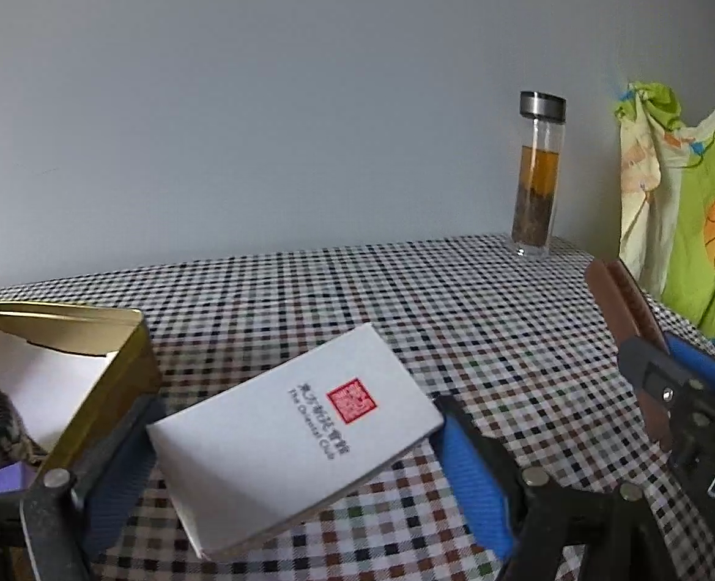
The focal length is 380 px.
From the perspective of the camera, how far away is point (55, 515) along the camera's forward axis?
0.044 m

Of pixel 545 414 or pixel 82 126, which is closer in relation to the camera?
pixel 545 414

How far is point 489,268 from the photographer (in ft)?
1.371

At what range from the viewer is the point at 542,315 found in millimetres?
328

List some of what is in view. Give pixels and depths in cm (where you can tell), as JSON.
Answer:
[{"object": "red seal", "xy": [352, 401], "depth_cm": 10.0}, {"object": "comb", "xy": [624, 303]}, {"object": "open gold tin", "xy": [62, 318], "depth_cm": 21.1}]

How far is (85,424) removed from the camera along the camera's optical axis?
13.1 centimetres

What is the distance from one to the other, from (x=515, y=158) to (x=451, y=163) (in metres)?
0.109

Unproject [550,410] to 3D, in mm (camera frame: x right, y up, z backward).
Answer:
(133, -78, -220)

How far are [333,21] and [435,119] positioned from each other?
0.168 meters

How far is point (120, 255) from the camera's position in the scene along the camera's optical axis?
38.4 centimetres

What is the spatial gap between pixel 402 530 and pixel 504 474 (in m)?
0.101

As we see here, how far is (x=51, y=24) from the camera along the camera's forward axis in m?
0.229

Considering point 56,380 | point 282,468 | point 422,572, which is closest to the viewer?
point 282,468

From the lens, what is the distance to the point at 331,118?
1.268ft

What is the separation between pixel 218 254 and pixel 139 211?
0.361ft

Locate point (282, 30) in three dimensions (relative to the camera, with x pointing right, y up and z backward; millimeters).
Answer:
(-68, 280, -325)

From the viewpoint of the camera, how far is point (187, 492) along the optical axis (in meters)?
0.080

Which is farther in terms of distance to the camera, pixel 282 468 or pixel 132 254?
pixel 132 254
